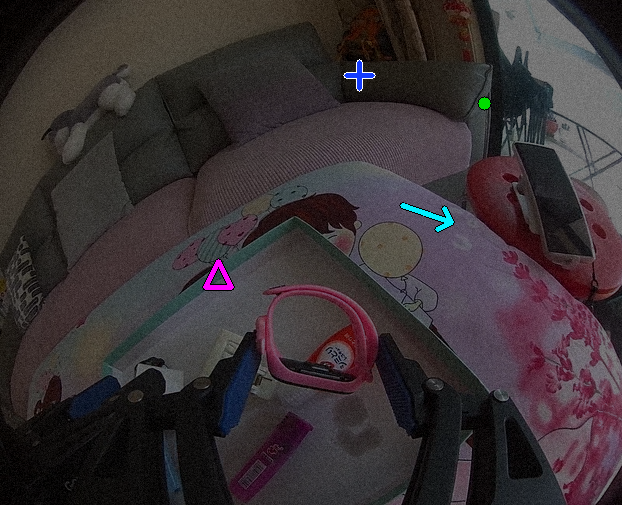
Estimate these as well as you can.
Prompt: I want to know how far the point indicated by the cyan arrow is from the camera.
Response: 8.4 inches.

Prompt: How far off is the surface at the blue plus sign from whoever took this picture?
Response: 28.5 inches.

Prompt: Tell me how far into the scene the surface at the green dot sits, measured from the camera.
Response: 18.3 inches.

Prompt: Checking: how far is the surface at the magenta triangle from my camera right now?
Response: 8.8 inches.

